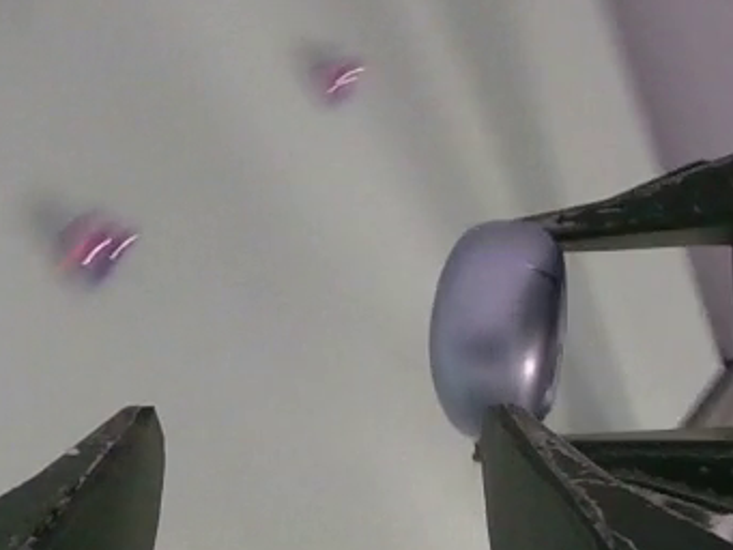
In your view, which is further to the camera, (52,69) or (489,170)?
(489,170)

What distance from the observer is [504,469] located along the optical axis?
12.2 centimetres

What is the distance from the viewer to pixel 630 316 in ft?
2.39

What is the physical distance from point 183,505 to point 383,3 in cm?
32.7

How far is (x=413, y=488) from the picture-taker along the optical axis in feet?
1.60

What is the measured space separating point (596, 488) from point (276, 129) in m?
0.38

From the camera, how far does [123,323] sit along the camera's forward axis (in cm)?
37.1

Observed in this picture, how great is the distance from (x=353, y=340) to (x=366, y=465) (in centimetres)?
6.3

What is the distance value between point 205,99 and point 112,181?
0.07 meters

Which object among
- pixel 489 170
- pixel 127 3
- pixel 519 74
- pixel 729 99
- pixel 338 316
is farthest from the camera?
pixel 729 99

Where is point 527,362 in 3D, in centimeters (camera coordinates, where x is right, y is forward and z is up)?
(3.4, 19.7, -1.9)

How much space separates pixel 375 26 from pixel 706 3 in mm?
415

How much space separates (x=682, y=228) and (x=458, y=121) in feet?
1.29

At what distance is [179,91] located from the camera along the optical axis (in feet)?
1.38

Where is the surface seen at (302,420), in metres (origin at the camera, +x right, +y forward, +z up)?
(-0.031, 0.437, -0.069)

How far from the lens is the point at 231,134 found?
1.442 feet

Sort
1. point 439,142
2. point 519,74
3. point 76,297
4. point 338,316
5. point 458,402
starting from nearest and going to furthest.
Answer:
point 458,402, point 76,297, point 338,316, point 439,142, point 519,74

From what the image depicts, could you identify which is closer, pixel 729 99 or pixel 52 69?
pixel 52 69

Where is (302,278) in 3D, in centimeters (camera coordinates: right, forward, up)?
(-3.2, 45.7, -0.2)

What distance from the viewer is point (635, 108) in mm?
823

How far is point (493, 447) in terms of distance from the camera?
131mm

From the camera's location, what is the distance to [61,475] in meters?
0.11

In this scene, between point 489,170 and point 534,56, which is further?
point 534,56
